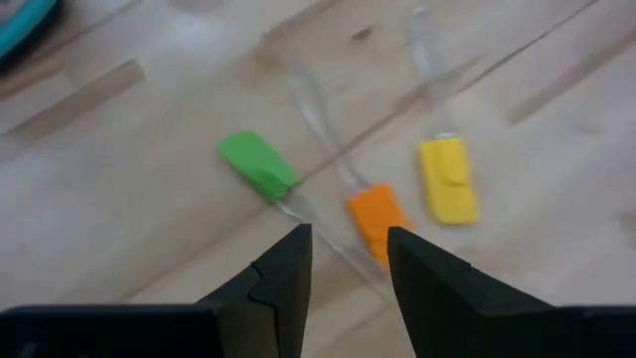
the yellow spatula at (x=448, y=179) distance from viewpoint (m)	0.249
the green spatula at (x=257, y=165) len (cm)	6.7
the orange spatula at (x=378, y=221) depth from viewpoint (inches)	9.5
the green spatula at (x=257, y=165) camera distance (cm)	25.5
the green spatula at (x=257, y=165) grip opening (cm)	3.2
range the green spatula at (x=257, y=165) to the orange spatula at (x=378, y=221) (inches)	4.1
